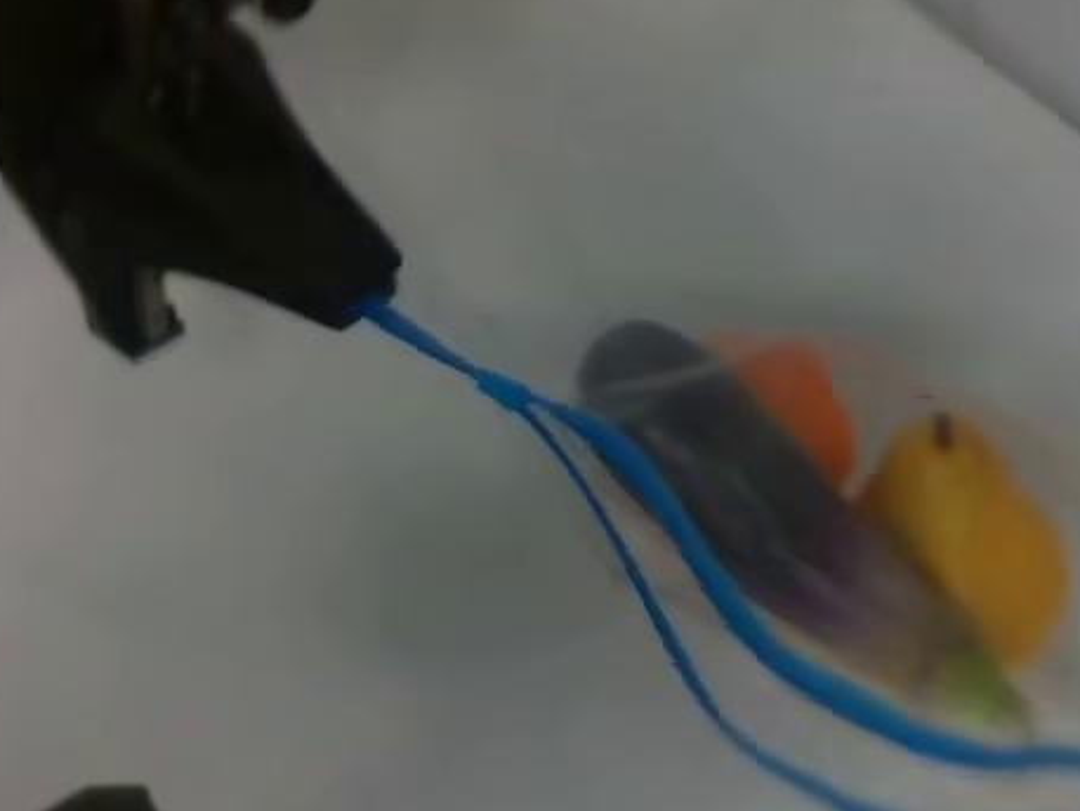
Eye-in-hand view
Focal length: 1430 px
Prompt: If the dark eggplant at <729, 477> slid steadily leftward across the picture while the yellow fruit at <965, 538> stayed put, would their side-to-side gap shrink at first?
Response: No.

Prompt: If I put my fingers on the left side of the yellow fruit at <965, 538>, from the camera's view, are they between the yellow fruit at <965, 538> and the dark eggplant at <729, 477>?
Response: Yes.

